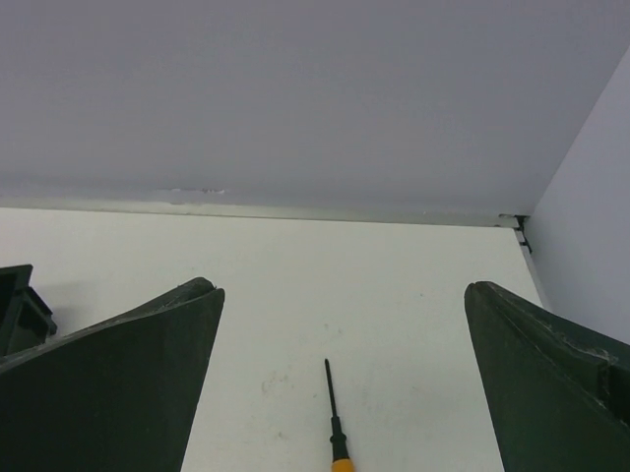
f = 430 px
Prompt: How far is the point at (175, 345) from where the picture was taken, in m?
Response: 0.116 m

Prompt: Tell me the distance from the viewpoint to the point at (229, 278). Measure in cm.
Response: 53.2 cm

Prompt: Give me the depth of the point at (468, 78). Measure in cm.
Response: 47.2 cm

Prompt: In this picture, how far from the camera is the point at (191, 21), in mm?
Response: 439 mm

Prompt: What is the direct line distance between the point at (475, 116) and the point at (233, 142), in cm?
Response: 30.5 cm

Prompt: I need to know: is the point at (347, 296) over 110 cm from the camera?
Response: nope

